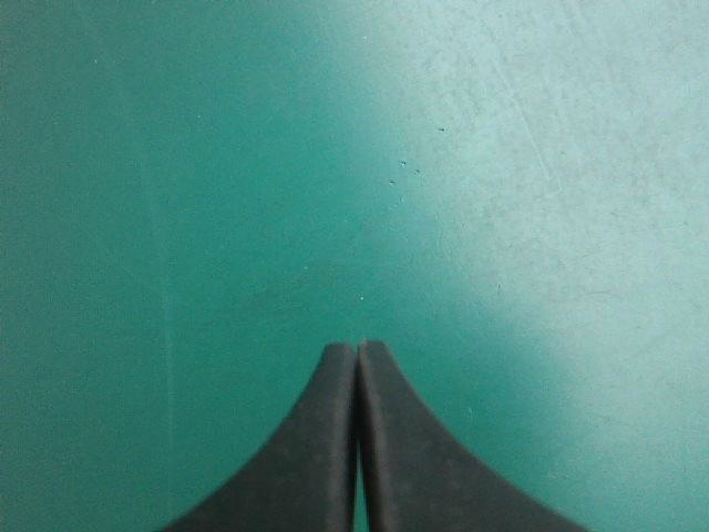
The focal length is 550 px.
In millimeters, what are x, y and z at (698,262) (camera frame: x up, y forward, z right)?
(-12, 280, 176)

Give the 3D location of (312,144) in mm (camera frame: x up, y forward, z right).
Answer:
(60, 350, -24)

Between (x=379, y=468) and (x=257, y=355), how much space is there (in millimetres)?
277

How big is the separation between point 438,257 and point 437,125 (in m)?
0.080

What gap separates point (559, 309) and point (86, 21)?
38.9cm

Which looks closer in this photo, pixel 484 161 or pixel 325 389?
pixel 325 389

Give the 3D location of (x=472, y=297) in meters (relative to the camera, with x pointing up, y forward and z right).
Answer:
(-0.033, 0.308, 0.069)

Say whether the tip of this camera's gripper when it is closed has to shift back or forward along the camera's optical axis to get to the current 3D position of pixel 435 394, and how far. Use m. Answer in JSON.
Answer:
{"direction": "forward", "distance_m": 0.186}

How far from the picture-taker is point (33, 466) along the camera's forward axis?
0.374 metres

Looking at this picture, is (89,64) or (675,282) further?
(89,64)

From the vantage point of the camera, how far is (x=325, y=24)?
360 mm

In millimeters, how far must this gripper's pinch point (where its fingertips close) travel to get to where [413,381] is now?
200

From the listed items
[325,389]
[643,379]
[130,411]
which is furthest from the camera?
[130,411]

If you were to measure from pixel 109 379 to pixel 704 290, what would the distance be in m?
0.355

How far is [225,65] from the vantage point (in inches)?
14.82

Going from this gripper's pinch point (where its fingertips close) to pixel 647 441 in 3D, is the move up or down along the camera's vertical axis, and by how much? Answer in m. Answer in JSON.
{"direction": "down", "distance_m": 0.069}

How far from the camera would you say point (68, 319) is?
382 mm

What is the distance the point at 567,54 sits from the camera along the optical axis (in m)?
0.313

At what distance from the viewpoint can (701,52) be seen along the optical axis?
293 mm

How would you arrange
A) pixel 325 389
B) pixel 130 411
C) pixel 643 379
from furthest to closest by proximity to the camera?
pixel 130 411, pixel 643 379, pixel 325 389

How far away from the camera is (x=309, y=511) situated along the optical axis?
0.061m

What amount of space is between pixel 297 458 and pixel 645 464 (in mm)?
264

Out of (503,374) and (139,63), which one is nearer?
(503,374)

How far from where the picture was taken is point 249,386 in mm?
339

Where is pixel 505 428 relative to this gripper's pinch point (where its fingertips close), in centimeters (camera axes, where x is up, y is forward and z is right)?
(-7.0, 17.4, 8.1)

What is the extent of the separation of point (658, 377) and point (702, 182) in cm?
10.2

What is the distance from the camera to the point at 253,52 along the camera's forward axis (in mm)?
372
